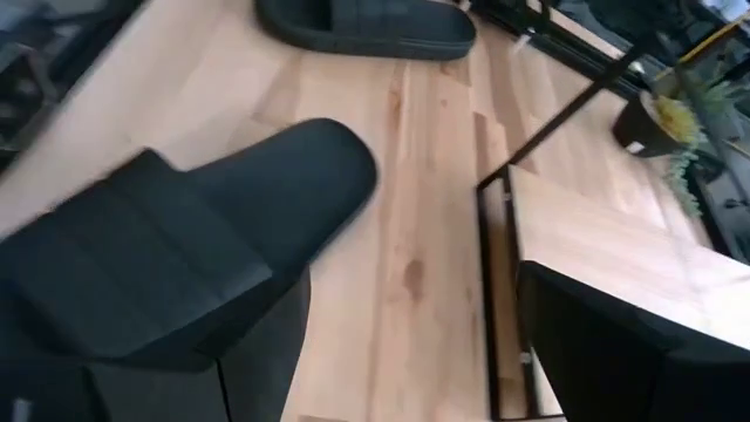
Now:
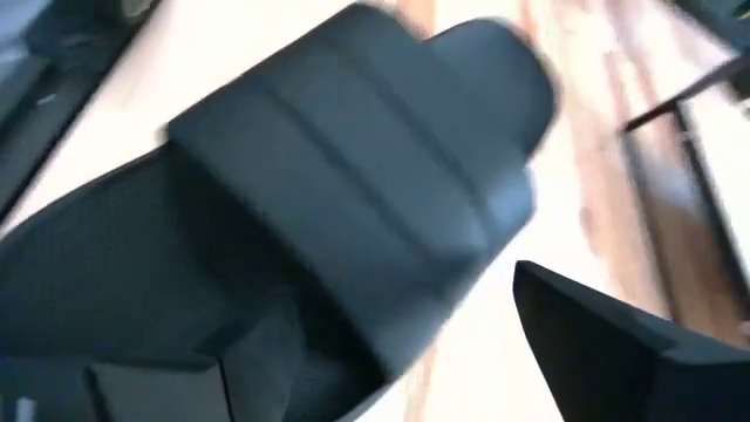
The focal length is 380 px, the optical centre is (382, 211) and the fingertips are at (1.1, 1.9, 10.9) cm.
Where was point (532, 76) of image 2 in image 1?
[356, 160]
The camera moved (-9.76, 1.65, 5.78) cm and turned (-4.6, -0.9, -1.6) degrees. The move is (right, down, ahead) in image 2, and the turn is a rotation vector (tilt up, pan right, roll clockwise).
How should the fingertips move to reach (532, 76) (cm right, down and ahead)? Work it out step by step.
In image 1: (356, 160)
Lens distortion: small
With the camera's turn undone = (356, 160) rotated by (4.6, 0.9, 1.6) degrees = (364, 128)
Disparity in x = 364 - 532 = -168 px
Pixels from centre = 364 - 382 = -18 px
Depth = (focal length · move right - pixels from centre · move ahead) / disparity = (380 · (-9.76) - (-18) · 5.78) / (-168) = (-3708.8 - (-104.04)) / (-168) = -3604.76 / (-168) = 21.5 cm
Right of the camera = (x - centre x) · depth / focal length = (532 - 382) · 21.5 / 380 = 8.5 cm
Down from the camera = (y - centre y) · depth / focal length = (76 - 211) · 21.5 / 380 = -7.6 cm
Offset = (right, down, depth) - fingertips = (8.5, -7.6, 21.5) - (1.1, 1.9, 10.9) = (7.4, -9.5, 10.6) cm
Between the fingers? no
